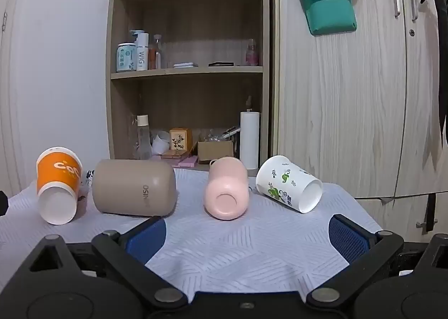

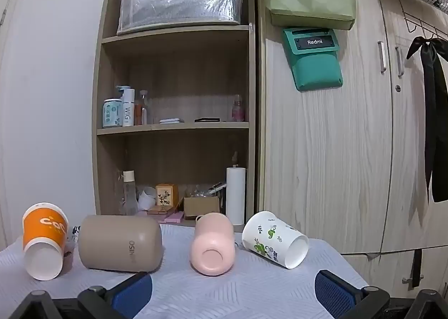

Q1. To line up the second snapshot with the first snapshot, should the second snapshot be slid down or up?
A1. up

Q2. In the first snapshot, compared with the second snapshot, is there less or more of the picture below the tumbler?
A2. more

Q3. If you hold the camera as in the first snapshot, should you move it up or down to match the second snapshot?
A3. up

